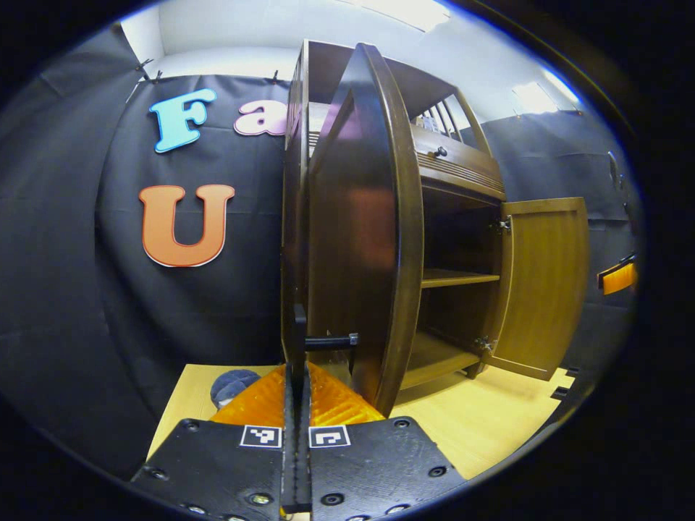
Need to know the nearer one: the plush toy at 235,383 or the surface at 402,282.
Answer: The closer one is the surface at 402,282.
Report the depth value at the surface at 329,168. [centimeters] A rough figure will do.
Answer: Looks like 24 centimeters.
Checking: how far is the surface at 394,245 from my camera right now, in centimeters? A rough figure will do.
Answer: It's 13 centimeters away.
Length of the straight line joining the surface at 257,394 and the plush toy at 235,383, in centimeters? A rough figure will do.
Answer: 22 centimeters
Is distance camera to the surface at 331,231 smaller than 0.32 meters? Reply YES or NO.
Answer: YES
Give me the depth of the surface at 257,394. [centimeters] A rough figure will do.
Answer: 9 centimeters from the camera.
